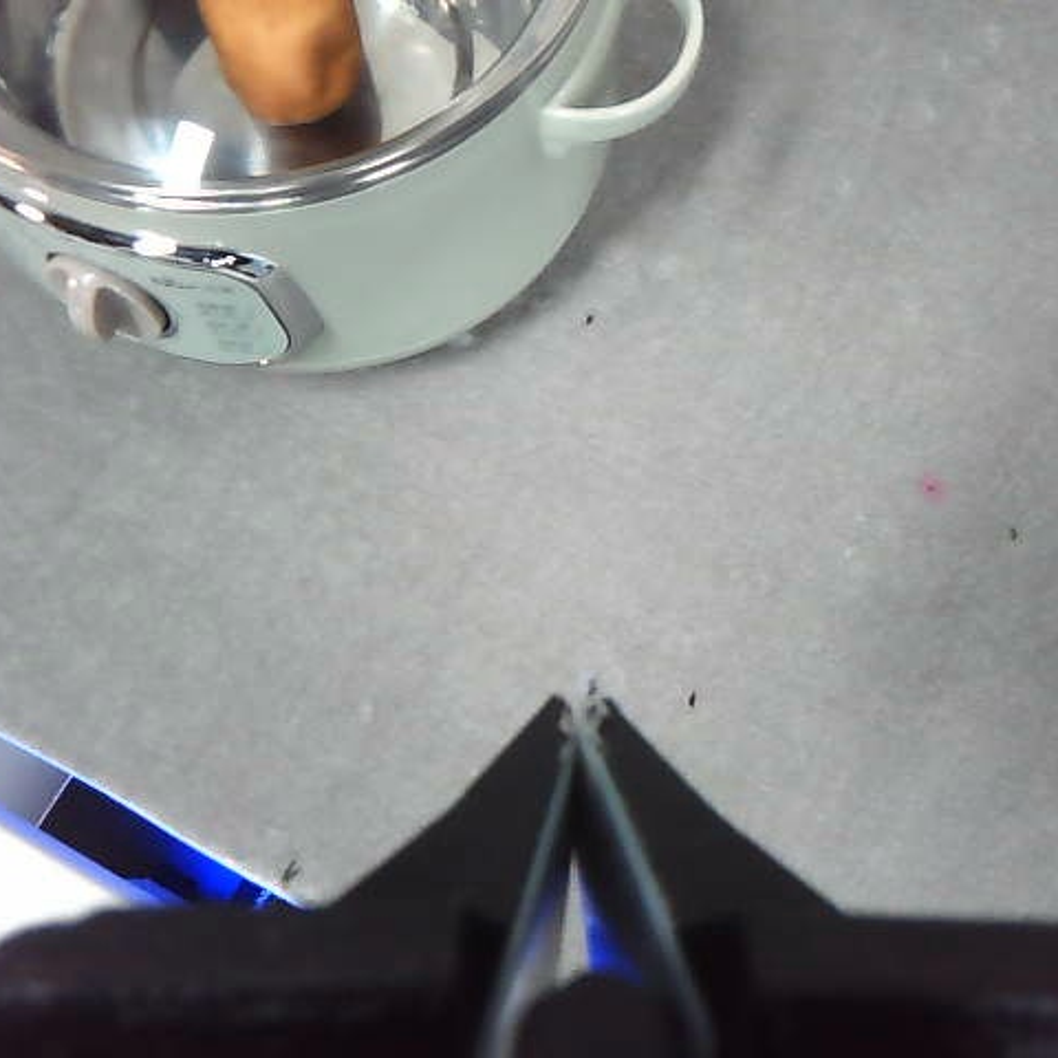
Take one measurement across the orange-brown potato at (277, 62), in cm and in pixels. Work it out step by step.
Real span: about 4.9 cm
Endpoints: (221, 62), (362, 62)
Span in the image = 362 - 221 = 141 px
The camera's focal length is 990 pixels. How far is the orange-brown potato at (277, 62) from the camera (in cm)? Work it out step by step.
Depth = focal length * real span / span in the image = 990 * 4.9 / 141 = 34.4 cm
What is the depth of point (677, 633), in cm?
39.6
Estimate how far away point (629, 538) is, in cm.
40.4
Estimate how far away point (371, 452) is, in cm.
41.0
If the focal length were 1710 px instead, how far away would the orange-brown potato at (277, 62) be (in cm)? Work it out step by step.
Depth = focal length * real span / span in the image = 1710 * 4.9 / 141 = 59.4 cm
